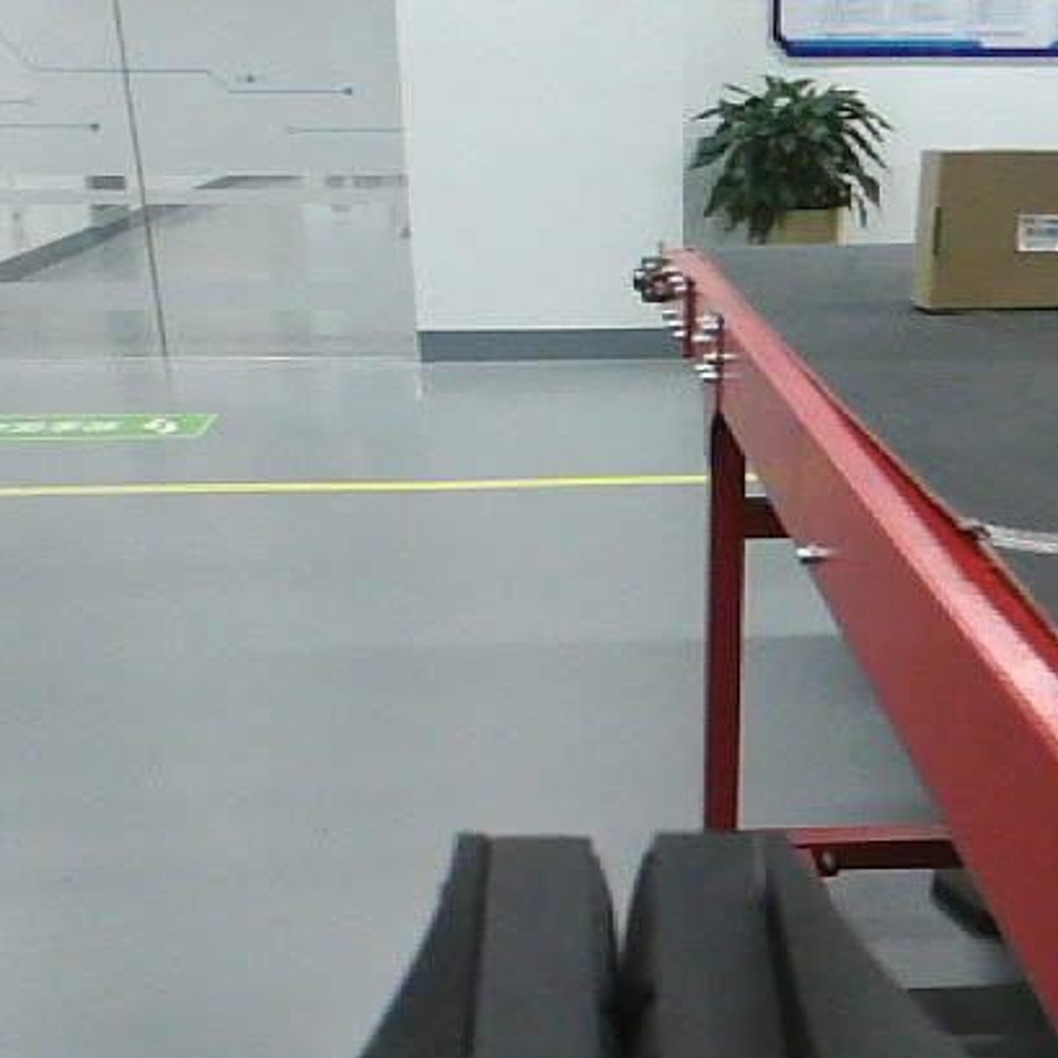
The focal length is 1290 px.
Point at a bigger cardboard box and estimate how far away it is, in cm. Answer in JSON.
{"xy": [1025, 231], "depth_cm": 131.6}
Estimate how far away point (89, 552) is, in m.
2.80
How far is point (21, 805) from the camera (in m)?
1.88
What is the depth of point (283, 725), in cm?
209.9
